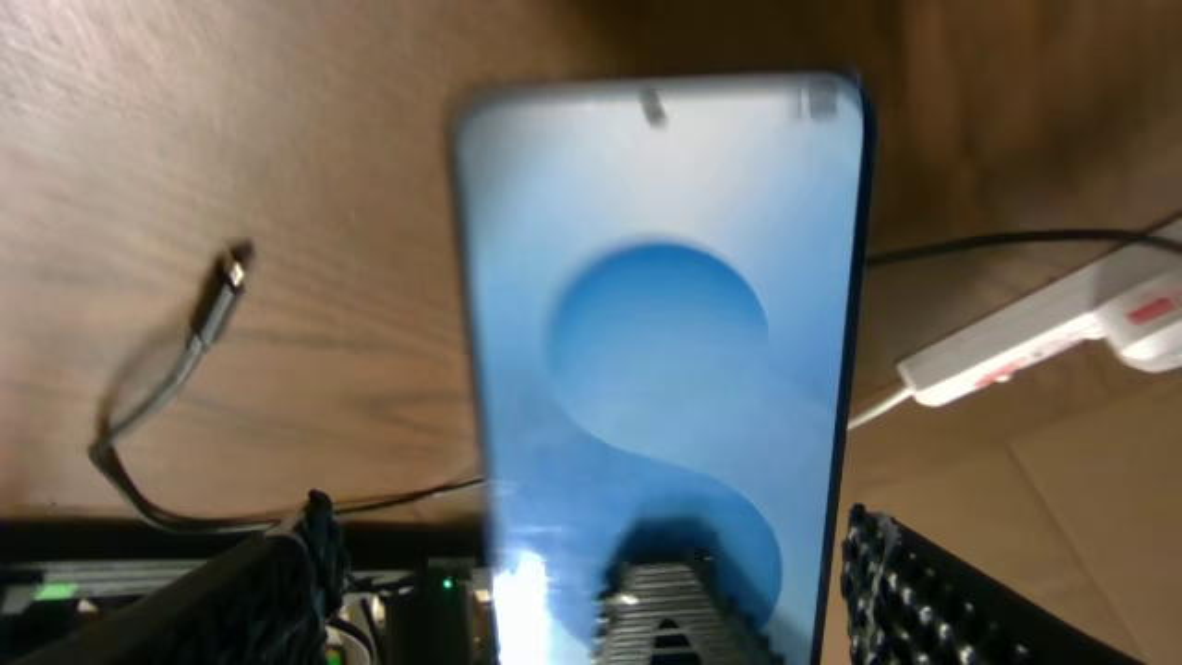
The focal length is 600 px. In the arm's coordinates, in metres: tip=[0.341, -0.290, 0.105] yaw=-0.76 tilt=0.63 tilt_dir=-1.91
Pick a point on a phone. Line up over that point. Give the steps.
Phone: at (662, 196)
Where the gripper would land: (534, 342)
Gap right in the picture ≈ 0.027 m
Gap up in the picture ≈ 0.023 m
Picture right, in the arm's axes = (cos(yaw), sin(yaw)) = (cos(-0.76), sin(-0.76)) = (0.725, -0.689)
Picture up, in the arm's axes = (-sin(yaw), cos(yaw)) = (0.689, 0.725)
Move = gap right · picture right + gap up · picture up = 0.027 · (0.725, -0.689) + 0.023 · (0.689, 0.725) = (0.035, -0.002) m
Goal = tip + move = (0.341, -0.290) + (0.035, -0.002) = (0.376, -0.292) m
Distance to move = √(0.035² + (-0.002)²) = 0.035 m
Lined up to begin with (within 0.02 m)? 0.035 ≥ 0.02, so no
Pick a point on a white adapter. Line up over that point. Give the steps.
White adapter: at (1114, 303)
Where the gripper would land: (534, 342)
Gap right in the picture ≈ 0.301 m
Gap up in the picture ≈ -0.151 m (measured in the arm's xy plane; from this camera angle, the point appears above the landing spot)
Picture right, in the arm's axes = (cos(yaw), sin(yaw)) = (cos(-0.76), sin(-0.76)) = (0.725, -0.689)
Picture up, in the arm's axes = (-sin(yaw), cos(yaw)) = (0.689, 0.725)
Move = gap right · picture right + gap up · picture up = 0.301 · (0.725, -0.689) + (-0.151) · (0.689, 0.725) = (0.114, -0.317) m
Goal = tip + move = (0.341, -0.290) + (0.114, -0.317) = (0.455, -0.607) m
Distance to move = √(0.114² + (-0.317)²) = 0.337 m
Lined up to begin with (within 0.02 m)? 0.337 ≥ 0.02, so no
